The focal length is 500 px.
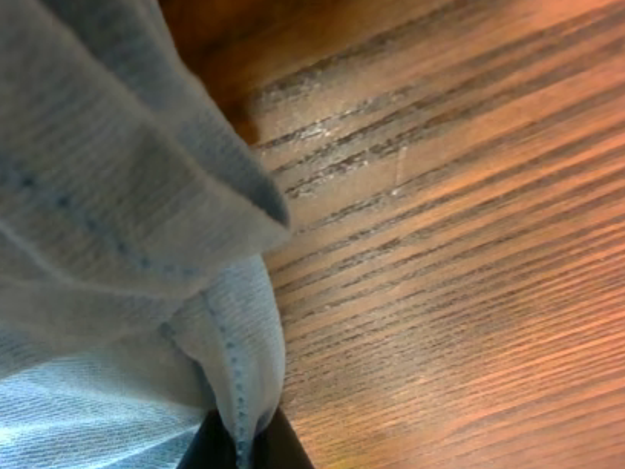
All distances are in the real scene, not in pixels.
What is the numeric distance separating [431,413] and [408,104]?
8.1 cm

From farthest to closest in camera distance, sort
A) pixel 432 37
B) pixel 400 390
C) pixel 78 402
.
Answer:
pixel 400 390, pixel 78 402, pixel 432 37

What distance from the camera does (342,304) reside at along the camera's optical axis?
7.9 centimetres

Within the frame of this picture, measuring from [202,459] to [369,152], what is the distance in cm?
4.7

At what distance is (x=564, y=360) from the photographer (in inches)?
4.33

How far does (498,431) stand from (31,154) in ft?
0.41

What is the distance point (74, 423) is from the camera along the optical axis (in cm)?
7.8

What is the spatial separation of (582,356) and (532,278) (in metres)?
0.04

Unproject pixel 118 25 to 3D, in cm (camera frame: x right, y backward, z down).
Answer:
(-1.7, -4.2, -1.8)

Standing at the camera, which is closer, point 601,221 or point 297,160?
point 297,160

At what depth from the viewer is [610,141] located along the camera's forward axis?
2.69 inches

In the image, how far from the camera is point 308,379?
9.3cm

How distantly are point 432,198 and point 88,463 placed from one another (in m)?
0.08

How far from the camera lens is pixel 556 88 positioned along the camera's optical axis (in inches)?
2.38

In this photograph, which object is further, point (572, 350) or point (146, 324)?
point (572, 350)

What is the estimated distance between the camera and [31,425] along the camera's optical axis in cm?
7.3

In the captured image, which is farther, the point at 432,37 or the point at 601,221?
the point at 601,221

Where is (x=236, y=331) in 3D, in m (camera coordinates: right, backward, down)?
(-0.011, -0.069, 0.014)

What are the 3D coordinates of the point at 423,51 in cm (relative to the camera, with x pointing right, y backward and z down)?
(1.1, -5.3, -1.9)

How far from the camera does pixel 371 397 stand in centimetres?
10.3

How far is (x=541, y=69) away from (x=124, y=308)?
0.183 feet

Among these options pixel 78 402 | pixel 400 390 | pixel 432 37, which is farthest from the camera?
pixel 400 390

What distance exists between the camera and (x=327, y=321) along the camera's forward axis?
8.1 centimetres
